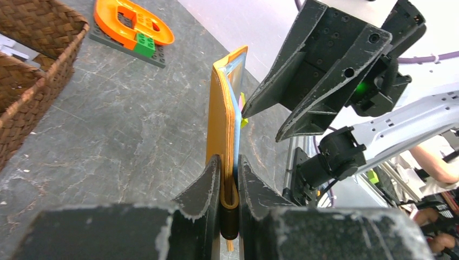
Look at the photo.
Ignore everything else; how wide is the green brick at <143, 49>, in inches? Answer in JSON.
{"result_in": 1.2}
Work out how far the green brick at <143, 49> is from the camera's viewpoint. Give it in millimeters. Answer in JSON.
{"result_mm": 398}
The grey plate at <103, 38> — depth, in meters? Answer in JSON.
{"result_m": 0.368}
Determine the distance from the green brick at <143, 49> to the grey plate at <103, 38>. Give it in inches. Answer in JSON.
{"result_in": 2.4}
